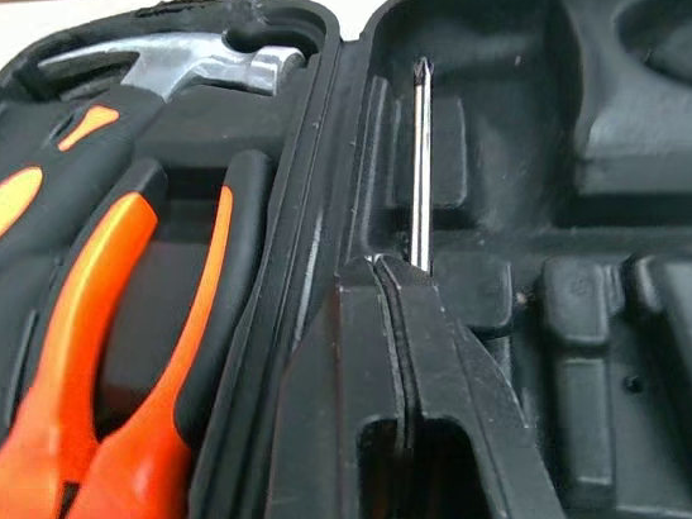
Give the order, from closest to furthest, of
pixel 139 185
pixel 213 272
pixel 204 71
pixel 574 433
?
pixel 574 433 → pixel 213 272 → pixel 139 185 → pixel 204 71

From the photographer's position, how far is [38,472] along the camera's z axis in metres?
0.094

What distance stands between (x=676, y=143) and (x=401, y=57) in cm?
8.4

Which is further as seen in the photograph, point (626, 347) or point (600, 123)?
point (600, 123)

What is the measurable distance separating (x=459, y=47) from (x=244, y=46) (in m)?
0.077

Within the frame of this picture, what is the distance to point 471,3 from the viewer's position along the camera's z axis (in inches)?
6.54

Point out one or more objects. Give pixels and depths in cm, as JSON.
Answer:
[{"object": "screwdriver", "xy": [421, 157], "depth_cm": 13.9}]

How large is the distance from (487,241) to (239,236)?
0.064 meters

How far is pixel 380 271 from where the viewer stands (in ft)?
0.299

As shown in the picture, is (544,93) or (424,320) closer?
(424,320)

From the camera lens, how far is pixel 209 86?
0.161m

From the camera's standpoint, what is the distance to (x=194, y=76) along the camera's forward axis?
0.168 meters

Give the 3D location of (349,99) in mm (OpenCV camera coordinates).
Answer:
(1, -45, 139)

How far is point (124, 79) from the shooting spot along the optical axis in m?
0.174

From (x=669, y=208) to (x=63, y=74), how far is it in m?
0.205

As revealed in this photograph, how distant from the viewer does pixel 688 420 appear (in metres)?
0.091

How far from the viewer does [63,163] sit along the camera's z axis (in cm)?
14.3

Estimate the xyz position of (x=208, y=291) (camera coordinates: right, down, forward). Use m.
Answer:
(-0.031, 0.007, 0.112)
